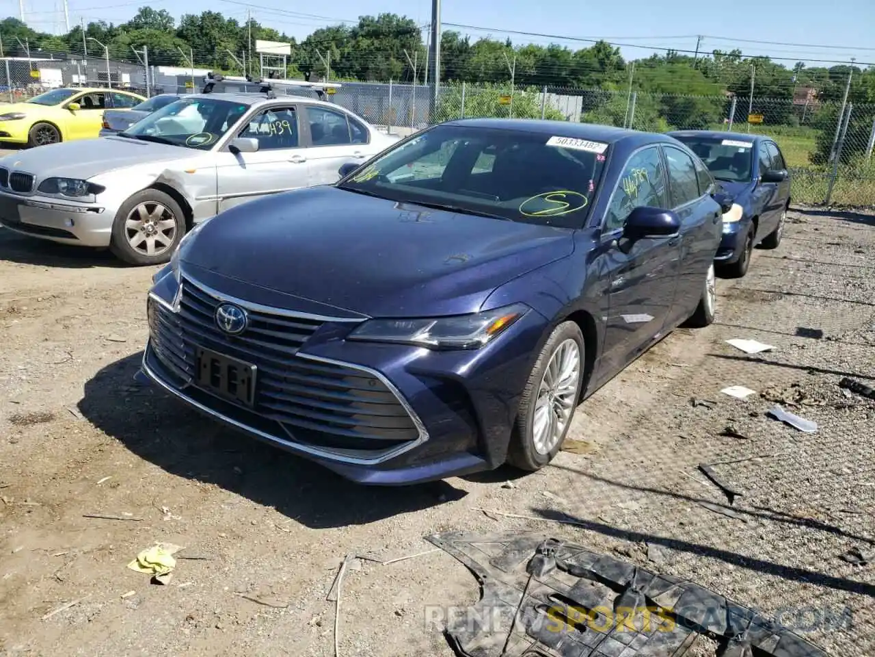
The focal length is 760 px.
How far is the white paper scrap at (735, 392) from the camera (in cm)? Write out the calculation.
Edges: (720, 391), (755, 393)
Real size ≈ 24.4 cm
Size in pixels = √((755 − 720)² + (393 − 391)²) = 35 px
Distance from the camera = focal length × real size / size in pixels = 760 × 24.4 / 35 = 529.8 cm
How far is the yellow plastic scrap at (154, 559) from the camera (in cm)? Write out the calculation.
Edges: (127, 565), (176, 565)
Real size ≈ 18.7 cm
Size in pixels = 176 − 127 = 49 px
Distance from the camera = focal length × real size / size in pixels = 760 × 18.7 / 49 = 290.0 cm
